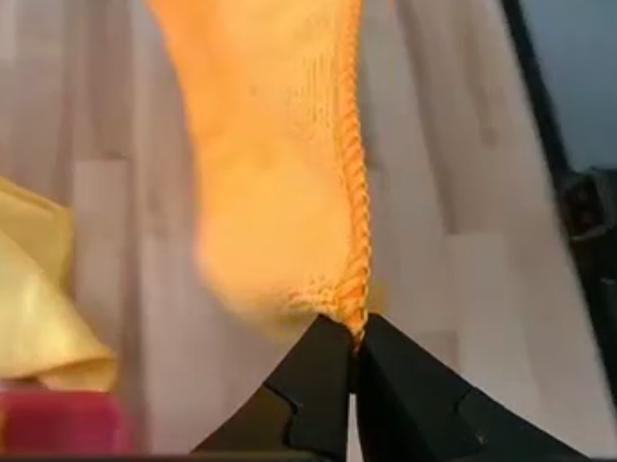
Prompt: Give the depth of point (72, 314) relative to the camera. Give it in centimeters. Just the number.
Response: 36.7

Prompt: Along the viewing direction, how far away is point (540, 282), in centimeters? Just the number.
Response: 43.6

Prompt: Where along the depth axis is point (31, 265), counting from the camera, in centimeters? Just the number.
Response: 36.8

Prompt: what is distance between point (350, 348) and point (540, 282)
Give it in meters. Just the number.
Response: 0.388

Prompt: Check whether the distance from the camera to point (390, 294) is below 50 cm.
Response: Yes.

